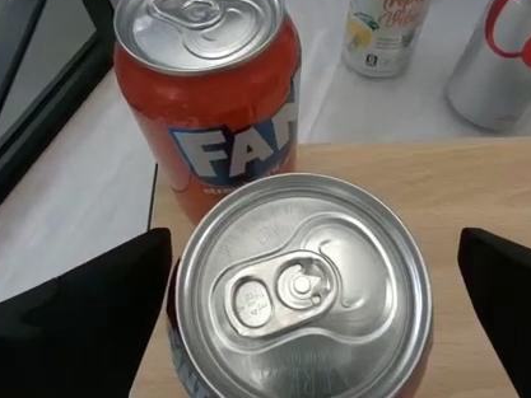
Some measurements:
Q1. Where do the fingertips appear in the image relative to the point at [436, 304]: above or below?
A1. The fingertips appear above the point at [436, 304] in the image.

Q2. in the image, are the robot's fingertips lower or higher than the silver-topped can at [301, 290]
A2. The robot's fingertips are higher in the image.

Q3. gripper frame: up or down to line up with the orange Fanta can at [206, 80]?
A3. Go up.

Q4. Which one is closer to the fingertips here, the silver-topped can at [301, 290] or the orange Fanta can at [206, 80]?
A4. That would be the silver-topped can.

